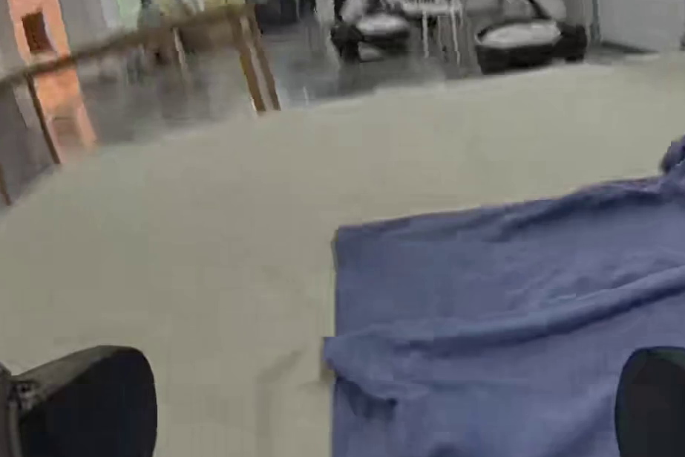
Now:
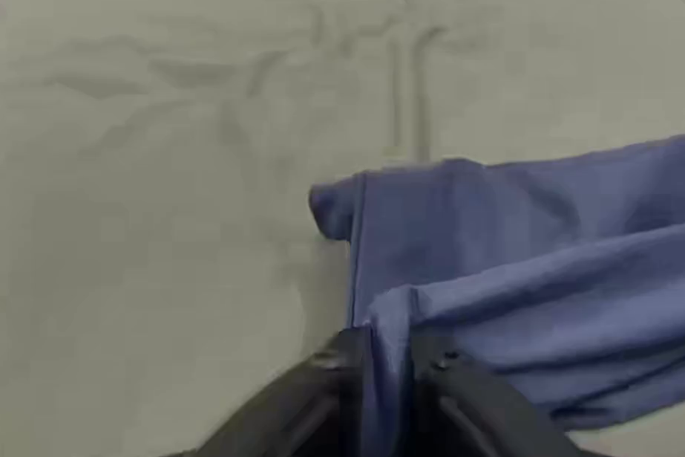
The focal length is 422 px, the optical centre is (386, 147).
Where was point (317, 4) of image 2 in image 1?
[325, 302]
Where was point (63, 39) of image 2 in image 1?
[82, 311]
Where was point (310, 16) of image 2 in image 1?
[319, 323]
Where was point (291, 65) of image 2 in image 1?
[301, 400]
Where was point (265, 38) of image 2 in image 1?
[275, 356]
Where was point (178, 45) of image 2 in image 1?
[192, 355]
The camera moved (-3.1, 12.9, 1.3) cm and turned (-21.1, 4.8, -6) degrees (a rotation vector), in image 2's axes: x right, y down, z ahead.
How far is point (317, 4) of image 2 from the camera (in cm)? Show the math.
In image 1: (325, 302)
Lens distortion: too large to triangulate
Depth ≈ 37.9 cm
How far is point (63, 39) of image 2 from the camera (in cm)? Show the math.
In image 1: (82, 311)
Lens distortion: too large to triangulate
Depth ≈ 37.5 cm
